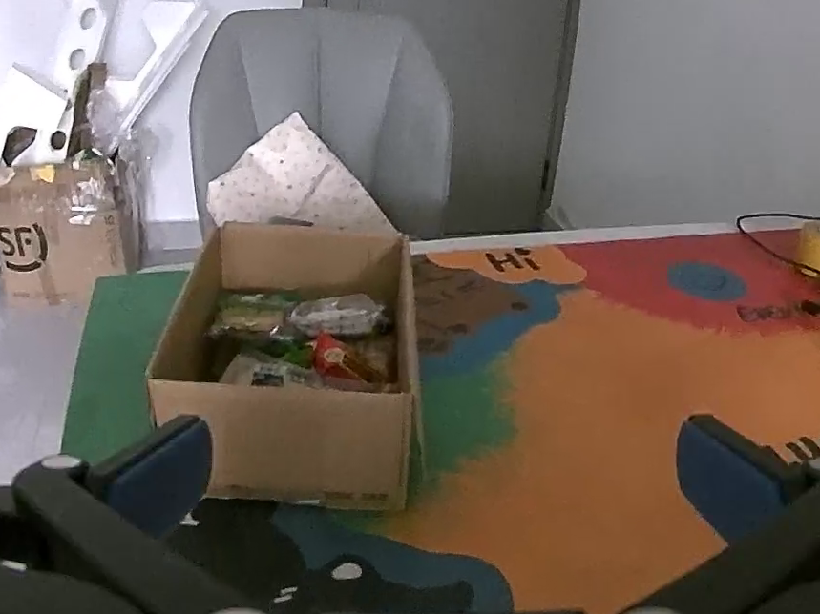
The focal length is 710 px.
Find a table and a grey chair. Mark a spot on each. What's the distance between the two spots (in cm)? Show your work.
Table: at (607, 473), depth ≈ 47.9 cm
Grey chair: at (325, 112), depth ≈ 127.1 cm
Offset across the image ≈ 53.1 cm
Depth offset = 127.1 - 47.9 = 79.2 cm
Total distance = sqrt(offset across the image^2 + depth offset^2) = sqrt(53.1^2 + 79.2^2) = 95.4 cm
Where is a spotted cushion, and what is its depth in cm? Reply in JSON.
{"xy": [302, 181], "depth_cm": 121.0}
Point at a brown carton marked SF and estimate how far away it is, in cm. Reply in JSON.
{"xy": [57, 234], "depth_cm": 172.4}
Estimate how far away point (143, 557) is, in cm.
6.9
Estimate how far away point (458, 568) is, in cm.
39.6
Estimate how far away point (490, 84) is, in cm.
224.1
